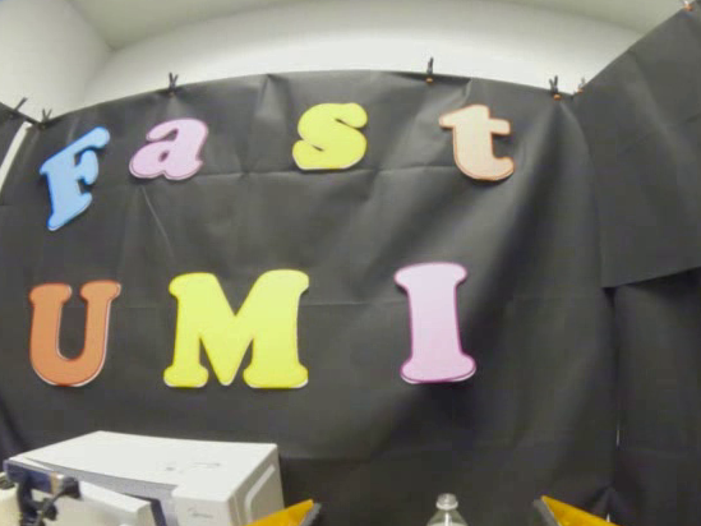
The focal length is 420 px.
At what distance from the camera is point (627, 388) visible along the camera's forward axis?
2.189 feet

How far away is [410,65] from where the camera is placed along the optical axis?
42.33 inches

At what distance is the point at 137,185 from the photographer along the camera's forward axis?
95.8cm

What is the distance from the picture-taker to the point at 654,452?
0.542 meters

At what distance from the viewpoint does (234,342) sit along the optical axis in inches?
32.26

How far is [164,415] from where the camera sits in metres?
0.789

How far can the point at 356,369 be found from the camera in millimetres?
774

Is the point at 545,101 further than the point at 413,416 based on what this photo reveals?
Yes

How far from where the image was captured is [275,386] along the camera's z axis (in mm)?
782

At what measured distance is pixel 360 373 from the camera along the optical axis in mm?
771

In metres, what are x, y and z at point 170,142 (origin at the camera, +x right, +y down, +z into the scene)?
(-0.484, -0.387, 0.987)

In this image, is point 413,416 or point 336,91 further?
point 336,91

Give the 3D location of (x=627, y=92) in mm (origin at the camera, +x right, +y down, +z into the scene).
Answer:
(623, -521, 751)

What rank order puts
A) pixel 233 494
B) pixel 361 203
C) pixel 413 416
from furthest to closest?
pixel 361 203 > pixel 413 416 > pixel 233 494

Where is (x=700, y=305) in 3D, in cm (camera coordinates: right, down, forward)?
(60.4, 4.7, 52.2)

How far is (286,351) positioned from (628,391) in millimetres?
723

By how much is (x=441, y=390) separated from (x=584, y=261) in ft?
1.525

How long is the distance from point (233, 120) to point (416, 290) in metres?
0.696

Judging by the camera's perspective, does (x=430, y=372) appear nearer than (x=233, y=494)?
No

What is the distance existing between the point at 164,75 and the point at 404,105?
820mm

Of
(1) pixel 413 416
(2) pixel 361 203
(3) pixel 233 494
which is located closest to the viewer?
(3) pixel 233 494

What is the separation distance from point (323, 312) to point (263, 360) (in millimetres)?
167

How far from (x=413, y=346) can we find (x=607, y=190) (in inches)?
24.30
